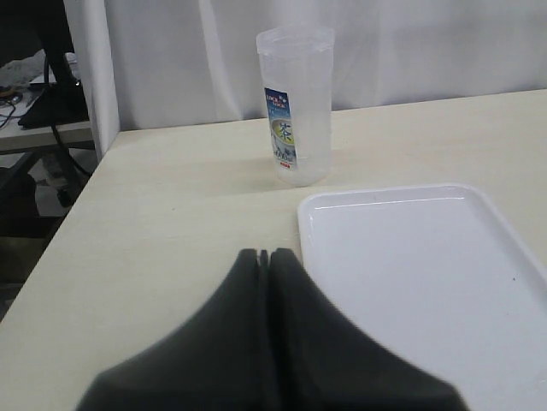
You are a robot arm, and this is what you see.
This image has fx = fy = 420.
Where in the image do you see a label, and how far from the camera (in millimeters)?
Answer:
<282, 129>, 469 mm
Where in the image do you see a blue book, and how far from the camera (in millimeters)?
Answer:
There isn't a blue book in this view.
